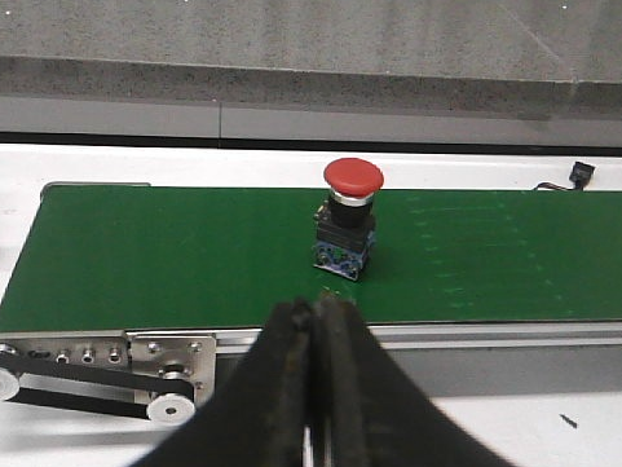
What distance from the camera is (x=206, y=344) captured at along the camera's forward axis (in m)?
0.382

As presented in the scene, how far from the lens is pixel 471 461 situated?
0.228 feet

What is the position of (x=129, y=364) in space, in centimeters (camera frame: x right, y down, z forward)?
(-10.6, 7.6, 37.9)

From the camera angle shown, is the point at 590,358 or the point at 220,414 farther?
the point at 590,358

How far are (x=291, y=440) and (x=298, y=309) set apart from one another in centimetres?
4.0

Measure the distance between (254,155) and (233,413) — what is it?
1.966 ft

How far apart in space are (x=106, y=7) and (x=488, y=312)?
55.0cm

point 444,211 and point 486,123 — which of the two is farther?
point 486,123

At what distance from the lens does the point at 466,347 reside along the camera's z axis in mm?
416

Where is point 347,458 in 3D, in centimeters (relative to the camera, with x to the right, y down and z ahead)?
(0.4, 2.6, 7.5)

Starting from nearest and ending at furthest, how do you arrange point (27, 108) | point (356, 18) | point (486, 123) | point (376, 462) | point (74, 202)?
point (376, 462), point (74, 202), point (27, 108), point (486, 123), point (356, 18)

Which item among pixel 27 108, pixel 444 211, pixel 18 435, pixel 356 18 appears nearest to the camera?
pixel 18 435

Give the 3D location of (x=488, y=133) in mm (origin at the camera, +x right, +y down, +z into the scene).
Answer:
(198, -112, 706)

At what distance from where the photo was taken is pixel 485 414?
43.7 centimetres

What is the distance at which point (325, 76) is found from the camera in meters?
0.628

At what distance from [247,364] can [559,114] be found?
0.671m

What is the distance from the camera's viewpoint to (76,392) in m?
0.374

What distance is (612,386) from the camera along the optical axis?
0.464 meters

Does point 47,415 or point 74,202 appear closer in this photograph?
point 47,415

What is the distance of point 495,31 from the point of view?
30.00 inches

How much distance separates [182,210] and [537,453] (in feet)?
0.955

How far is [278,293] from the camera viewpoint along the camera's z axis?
41.1 centimetres

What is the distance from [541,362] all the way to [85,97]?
0.478m
